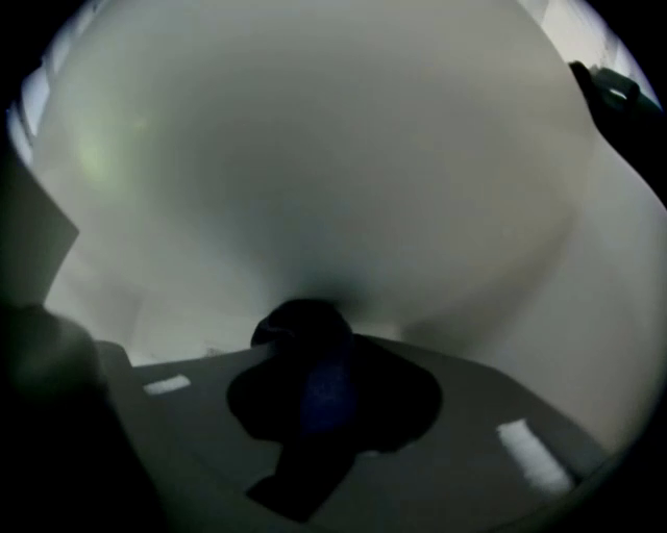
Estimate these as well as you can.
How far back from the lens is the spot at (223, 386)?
roughly 3.6 cm

